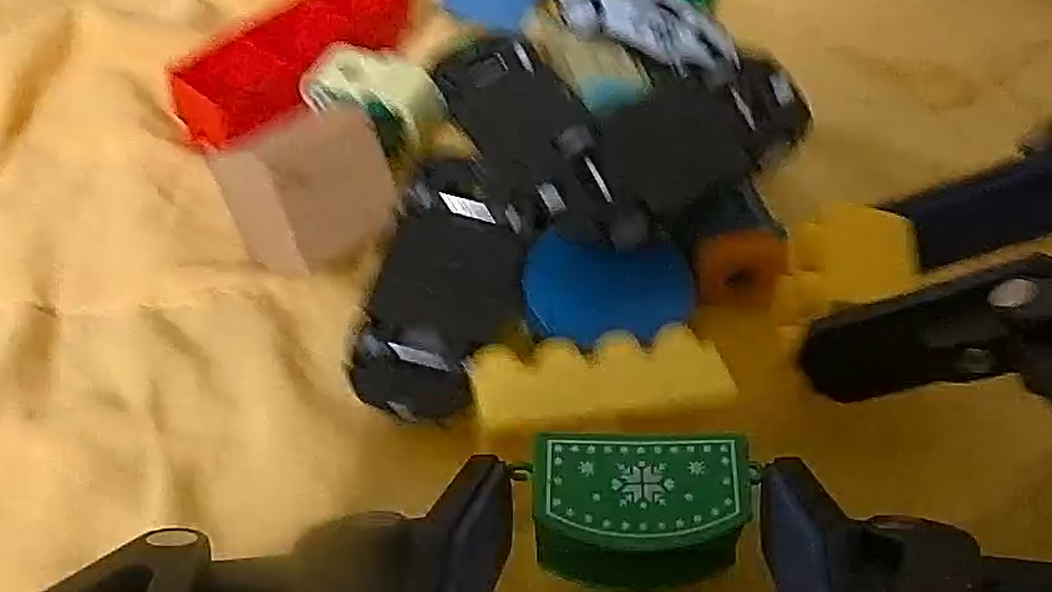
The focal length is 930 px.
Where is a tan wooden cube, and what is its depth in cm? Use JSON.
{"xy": [313, 190], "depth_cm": 18.6}
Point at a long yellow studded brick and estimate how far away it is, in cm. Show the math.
Pixel: (605, 383)
Edges: (476, 401), (725, 363)
Apparent span = sqrt((725 - 476)**2 + (401 - 363)**2) = 252 px
Real span ~ 4.7 cm
Depth = focal length * real span / apparent span = 930 * 4.7 / 252 = 17.3 cm
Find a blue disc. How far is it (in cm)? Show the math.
Pixel: (605, 289)
Edges: (522, 283), (694, 307)
Apparent span = sqrt((694 - 522)**2 + (307 - 283)**2) = 174 px
Real span ~ 3.8 cm
Depth = focal length * real span / apparent span = 930 * 3.8 / 174 = 20.3 cm
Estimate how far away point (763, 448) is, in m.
0.189
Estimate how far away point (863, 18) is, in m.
0.308
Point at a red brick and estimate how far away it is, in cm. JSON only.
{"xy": [288, 65], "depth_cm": 22.3}
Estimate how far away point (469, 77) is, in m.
0.234
